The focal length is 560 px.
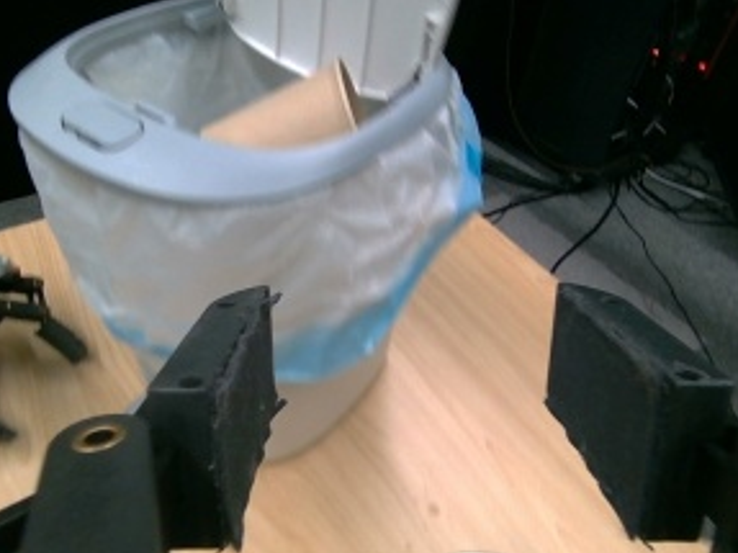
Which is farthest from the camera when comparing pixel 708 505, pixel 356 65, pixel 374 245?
pixel 356 65

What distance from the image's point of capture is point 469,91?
1.648 metres

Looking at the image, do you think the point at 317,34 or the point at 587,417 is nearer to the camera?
the point at 587,417

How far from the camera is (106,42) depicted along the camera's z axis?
0.311 meters

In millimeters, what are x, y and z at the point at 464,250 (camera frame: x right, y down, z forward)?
(98, -26, 578)

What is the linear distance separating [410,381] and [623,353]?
385 mm

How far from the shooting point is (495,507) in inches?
15.09

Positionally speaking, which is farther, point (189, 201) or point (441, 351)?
point (441, 351)

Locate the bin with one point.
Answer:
[248,219]

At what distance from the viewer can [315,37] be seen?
33.2cm

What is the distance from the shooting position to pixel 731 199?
166.1cm

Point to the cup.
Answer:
[286, 104]

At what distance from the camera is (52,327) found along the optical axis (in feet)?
1.402

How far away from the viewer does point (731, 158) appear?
169.8 cm

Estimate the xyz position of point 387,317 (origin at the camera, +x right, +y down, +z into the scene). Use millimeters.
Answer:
(9, 20, 275)

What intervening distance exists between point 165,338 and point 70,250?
0.231 ft

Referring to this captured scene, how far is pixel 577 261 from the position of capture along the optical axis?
5.219ft

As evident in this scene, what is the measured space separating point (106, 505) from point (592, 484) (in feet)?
1.360

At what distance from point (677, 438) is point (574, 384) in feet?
0.075
